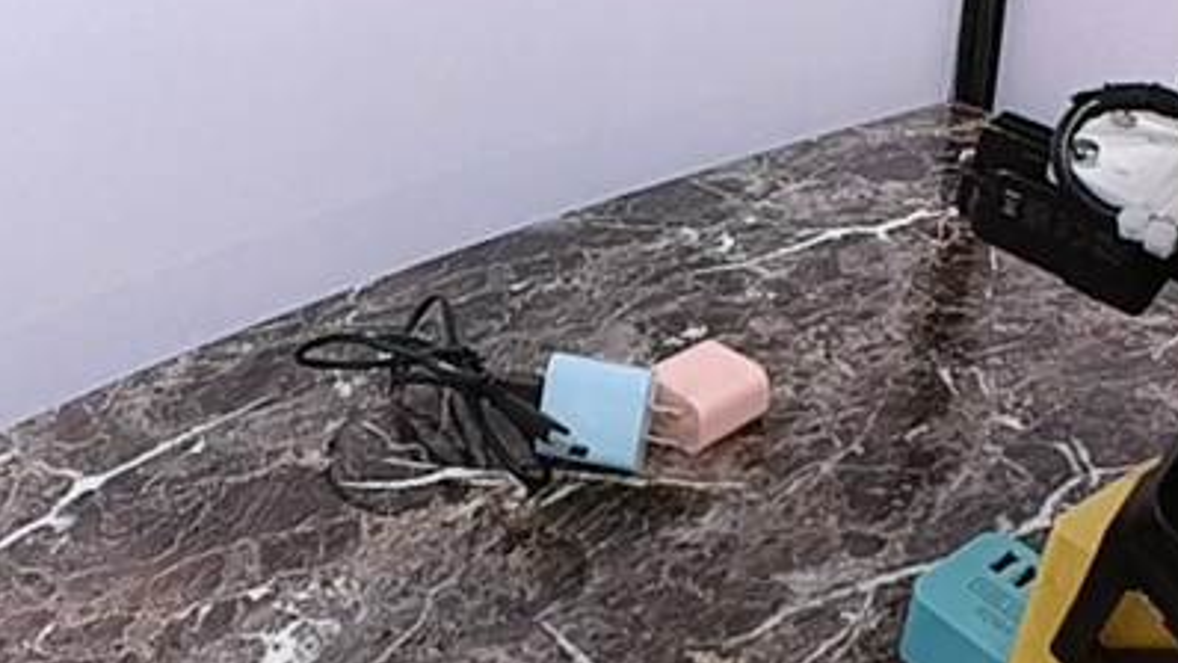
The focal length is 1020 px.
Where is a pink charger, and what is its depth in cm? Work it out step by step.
Location: (708, 389)
Edges: (684, 354), (725, 436)
Size in pixels = √((725 − 684)² + (436 − 354)²) = 92 px
Real size ≈ 4.1 cm
Depth = focal length × real size ÷ size in pixels = 1020 × 4.1 ÷ 92 = 45.5 cm
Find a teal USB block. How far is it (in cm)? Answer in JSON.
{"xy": [972, 599], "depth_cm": 32.1}
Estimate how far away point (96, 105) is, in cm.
43.7
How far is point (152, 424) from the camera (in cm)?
44.3
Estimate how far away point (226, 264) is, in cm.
52.9
